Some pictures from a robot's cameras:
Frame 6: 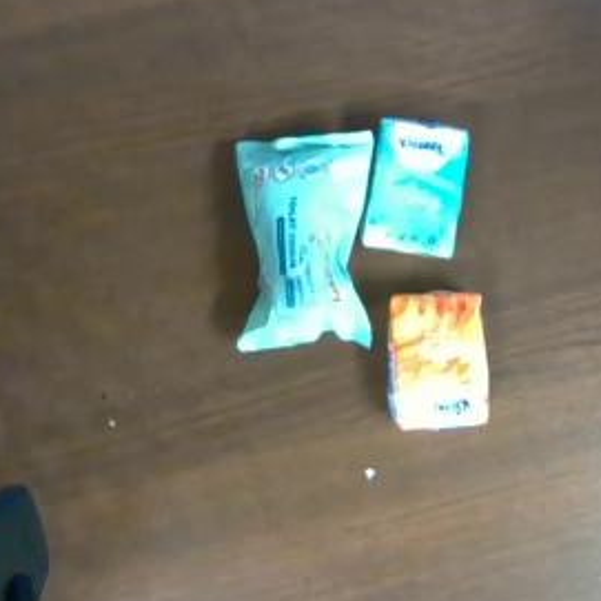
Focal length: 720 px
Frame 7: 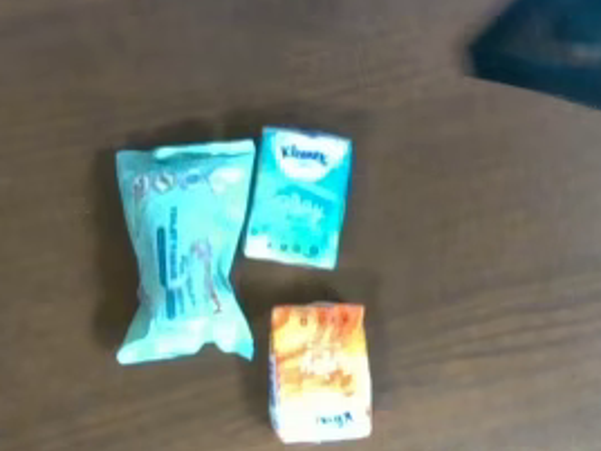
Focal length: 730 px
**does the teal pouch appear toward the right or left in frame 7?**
Left

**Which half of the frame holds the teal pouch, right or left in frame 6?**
Right

